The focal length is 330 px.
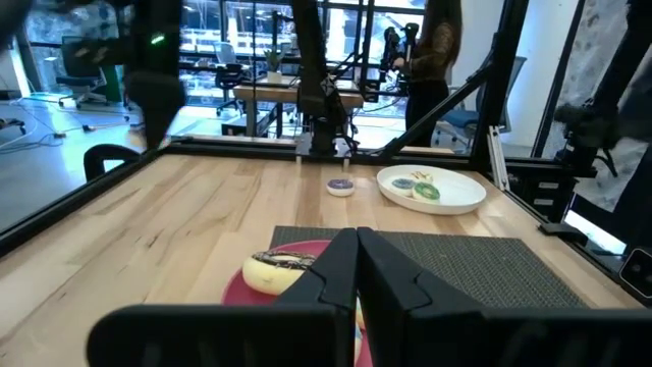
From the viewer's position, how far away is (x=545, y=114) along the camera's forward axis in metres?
3.532

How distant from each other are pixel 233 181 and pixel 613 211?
122.78 inches

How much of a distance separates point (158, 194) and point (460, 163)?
648 mm

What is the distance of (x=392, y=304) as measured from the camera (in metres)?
0.065

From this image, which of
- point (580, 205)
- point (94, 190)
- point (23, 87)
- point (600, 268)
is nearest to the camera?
point (600, 268)

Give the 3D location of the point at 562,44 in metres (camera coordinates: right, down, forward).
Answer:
(2.489, -1.514, 3.463)

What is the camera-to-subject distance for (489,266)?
0.414 m

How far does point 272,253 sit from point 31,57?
5231 mm

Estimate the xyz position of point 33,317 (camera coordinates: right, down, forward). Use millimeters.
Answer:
(-265, 117, 294)

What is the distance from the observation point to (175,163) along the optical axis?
2.258 feet

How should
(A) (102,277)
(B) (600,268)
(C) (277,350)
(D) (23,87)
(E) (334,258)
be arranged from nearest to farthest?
(C) (277,350) → (E) (334,258) → (A) (102,277) → (B) (600,268) → (D) (23,87)

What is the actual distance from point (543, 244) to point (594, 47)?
368.8cm

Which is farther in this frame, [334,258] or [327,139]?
[327,139]

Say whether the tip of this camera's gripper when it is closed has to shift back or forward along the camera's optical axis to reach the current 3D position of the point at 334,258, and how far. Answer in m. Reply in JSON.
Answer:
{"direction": "back", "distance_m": 0.029}

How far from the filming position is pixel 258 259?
30.8cm

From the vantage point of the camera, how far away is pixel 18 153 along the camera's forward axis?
3145mm

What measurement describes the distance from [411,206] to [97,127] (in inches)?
170.66

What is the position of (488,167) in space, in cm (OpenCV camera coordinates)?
(37.5, -4.6, 76.9)

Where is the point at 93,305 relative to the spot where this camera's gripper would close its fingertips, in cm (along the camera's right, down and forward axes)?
(-23.5, 9.4, 20.3)

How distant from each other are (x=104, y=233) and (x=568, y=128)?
97.9cm

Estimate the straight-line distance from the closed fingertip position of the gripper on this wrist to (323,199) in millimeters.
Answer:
463

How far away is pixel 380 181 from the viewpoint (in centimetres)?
62.3

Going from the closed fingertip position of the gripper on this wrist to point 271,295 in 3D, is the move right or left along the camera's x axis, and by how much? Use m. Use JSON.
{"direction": "left", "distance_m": 0.063}

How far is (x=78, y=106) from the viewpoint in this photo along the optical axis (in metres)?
4.389

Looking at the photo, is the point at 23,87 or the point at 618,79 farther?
the point at 23,87

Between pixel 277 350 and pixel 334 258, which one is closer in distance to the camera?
pixel 277 350

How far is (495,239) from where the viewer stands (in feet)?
1.579
